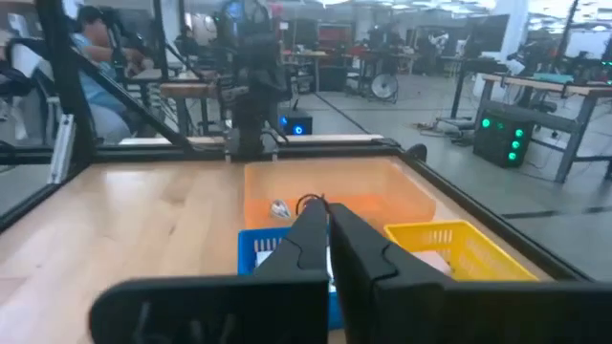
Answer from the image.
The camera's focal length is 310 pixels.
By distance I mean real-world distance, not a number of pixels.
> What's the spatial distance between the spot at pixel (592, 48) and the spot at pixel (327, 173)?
427.2 centimeters
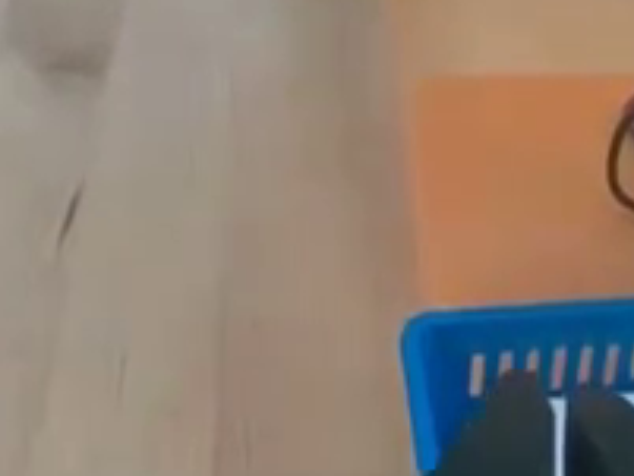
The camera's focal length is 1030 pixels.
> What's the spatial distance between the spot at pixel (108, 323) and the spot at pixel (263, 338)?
4.7 centimeters
